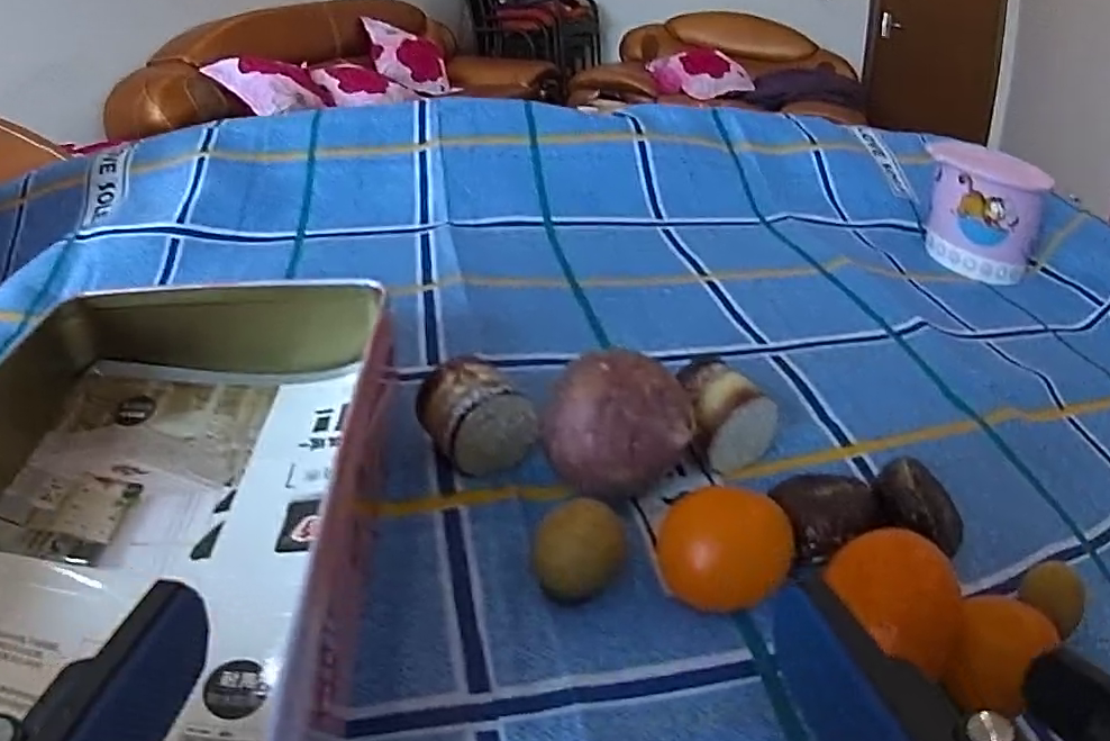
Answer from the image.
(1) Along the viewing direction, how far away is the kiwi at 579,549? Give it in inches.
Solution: 7.2
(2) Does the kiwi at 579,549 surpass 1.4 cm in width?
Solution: Yes
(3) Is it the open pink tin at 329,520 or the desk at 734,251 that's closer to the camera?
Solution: open pink tin
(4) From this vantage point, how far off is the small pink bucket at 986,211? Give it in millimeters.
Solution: 369
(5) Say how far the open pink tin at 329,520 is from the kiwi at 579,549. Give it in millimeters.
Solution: 68
